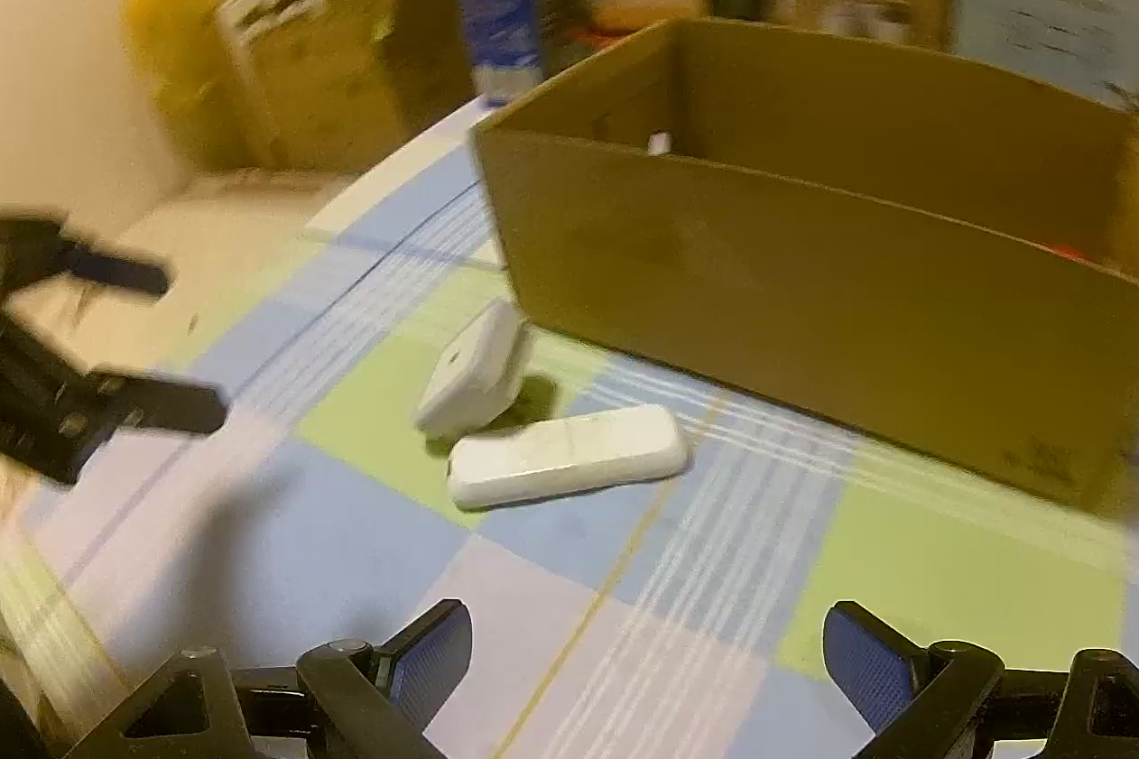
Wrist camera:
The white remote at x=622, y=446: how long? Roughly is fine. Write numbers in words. eleven centimetres
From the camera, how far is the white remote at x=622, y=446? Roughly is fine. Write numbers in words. thirty-one centimetres
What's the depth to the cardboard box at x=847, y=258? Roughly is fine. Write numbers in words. twenty-five centimetres
